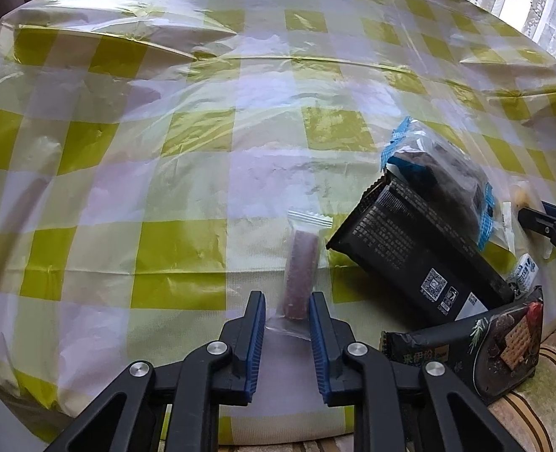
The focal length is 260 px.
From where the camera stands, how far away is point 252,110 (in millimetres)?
208

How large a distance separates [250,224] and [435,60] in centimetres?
38.1

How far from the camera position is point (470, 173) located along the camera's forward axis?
13.8 centimetres

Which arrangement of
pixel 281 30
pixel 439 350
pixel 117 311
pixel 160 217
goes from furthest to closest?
pixel 281 30
pixel 160 217
pixel 117 311
pixel 439 350

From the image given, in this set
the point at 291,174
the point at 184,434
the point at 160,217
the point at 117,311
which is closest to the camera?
the point at 184,434

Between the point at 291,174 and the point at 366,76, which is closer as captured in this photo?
the point at 291,174

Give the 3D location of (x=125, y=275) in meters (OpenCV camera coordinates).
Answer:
(-0.090, 0.029, 0.133)

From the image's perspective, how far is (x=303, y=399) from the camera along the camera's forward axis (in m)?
0.107

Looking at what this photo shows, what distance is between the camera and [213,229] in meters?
0.151

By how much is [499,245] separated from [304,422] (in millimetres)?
174

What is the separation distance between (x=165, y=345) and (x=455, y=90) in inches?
16.64

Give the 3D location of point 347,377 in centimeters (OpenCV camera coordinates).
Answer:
(2.1, 4.6, 6.7)

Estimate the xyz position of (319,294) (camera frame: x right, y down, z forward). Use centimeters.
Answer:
(1.9, 3.1, 11.5)

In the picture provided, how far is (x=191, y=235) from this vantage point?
14.9 cm

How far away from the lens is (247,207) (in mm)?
160

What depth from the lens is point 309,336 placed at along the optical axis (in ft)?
0.404

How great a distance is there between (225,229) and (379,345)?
107 millimetres

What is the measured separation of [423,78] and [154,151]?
0.330m

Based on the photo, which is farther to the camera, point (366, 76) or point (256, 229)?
point (366, 76)

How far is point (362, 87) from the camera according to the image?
0.784 ft

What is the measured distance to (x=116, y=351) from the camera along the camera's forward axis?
111mm

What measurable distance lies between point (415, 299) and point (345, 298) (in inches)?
1.52

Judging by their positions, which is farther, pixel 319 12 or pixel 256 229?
pixel 319 12
